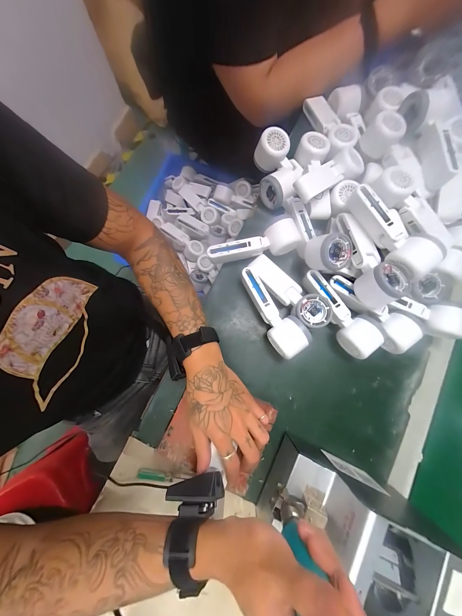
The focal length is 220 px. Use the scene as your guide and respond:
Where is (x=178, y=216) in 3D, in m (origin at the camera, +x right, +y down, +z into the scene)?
(-0.162, -0.285, 0.688)

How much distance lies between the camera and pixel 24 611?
21.4cm

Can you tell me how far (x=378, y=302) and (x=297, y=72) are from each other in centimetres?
43.3

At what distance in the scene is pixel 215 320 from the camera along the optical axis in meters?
0.40

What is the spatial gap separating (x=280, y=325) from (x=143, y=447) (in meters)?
0.30

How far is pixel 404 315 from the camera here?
0.36 meters

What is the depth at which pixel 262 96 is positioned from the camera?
0.47m

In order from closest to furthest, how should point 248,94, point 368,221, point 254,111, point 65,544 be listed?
point 65,544 → point 368,221 → point 248,94 → point 254,111

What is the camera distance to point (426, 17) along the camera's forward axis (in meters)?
0.42

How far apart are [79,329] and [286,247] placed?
1.153ft

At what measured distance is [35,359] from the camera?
0.849 ft

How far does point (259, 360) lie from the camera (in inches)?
15.48

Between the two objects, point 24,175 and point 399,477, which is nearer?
point 24,175

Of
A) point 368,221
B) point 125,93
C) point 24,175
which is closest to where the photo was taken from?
point 24,175

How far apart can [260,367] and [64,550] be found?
0.32 metres

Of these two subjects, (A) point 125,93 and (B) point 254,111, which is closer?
(B) point 254,111

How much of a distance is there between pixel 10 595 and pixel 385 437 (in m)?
0.49

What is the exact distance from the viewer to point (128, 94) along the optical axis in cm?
109.1

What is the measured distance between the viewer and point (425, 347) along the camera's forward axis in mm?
381

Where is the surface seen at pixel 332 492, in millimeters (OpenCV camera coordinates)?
(130, 235, 282)

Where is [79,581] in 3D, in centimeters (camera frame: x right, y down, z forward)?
(-15.3, 27.5, 22.2)

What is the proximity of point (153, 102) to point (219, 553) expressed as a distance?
1539mm
